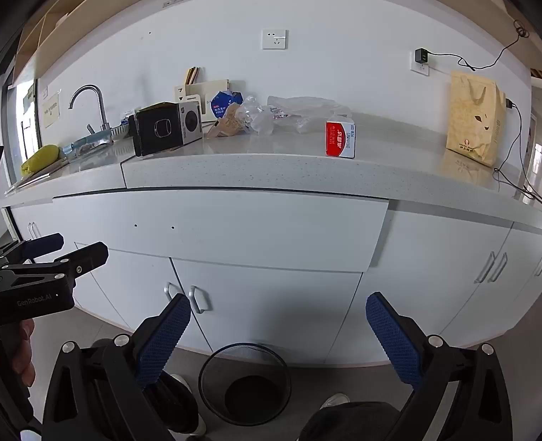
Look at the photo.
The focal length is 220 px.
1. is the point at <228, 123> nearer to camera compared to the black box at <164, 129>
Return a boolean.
False
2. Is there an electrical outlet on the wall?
Yes, there is an electrical outlet on the wall.
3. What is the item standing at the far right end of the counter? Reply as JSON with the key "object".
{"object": "tan paper bag"}
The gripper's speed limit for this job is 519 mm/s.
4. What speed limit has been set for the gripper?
519 mm/s
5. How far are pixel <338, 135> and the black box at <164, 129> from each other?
0.282 m
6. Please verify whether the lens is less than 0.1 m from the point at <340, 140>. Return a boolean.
False
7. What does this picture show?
A wide-angle view of a kitchen-like room with a long counter holding various items above white cabinets, with gripper fingers visible at the bottom.
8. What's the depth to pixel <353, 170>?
0.270 m
